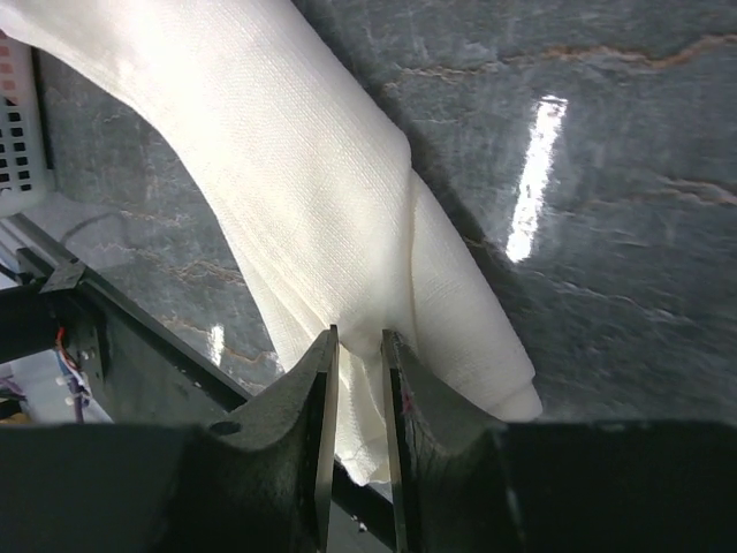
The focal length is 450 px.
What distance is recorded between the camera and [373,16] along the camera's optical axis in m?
0.135

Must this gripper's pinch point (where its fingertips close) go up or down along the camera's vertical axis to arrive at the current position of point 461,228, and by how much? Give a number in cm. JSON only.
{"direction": "up", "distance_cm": 3.5}

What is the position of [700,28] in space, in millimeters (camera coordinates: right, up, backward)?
(66, 49, -88)

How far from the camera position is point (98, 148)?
0.290m

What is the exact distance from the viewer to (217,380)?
0.264 metres

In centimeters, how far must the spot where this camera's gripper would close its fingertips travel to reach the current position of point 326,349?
2.7

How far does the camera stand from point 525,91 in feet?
0.369

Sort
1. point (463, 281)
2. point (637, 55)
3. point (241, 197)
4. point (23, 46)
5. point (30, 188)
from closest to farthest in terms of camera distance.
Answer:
point (637, 55) → point (463, 281) → point (241, 197) → point (23, 46) → point (30, 188)

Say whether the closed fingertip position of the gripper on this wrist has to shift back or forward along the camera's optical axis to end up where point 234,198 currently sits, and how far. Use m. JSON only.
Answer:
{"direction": "forward", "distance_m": 0.021}

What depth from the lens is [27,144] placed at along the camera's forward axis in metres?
0.329

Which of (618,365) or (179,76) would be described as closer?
(618,365)

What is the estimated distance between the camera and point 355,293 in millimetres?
143

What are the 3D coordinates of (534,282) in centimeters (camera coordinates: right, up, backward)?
(4.6, -0.1, -12.2)

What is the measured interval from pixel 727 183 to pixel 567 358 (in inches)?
2.16

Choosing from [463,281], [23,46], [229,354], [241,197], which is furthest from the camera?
[23,46]

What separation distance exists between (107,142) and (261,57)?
0.187 meters

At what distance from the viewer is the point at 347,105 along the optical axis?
133 mm

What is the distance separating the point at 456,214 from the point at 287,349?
0.085 meters

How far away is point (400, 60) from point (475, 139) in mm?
34

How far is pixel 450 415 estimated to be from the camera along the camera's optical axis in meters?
0.080

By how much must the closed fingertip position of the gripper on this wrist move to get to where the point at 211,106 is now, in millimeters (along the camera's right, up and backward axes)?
(-55, 83, -14)

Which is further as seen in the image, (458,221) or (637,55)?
(458,221)

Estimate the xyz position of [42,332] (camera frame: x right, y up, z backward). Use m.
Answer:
(-0.279, -0.047, -0.384)

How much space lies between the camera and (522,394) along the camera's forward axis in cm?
12.4

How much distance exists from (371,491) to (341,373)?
71 mm

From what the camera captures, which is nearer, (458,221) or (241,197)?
(458,221)

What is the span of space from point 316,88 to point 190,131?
0.227 ft
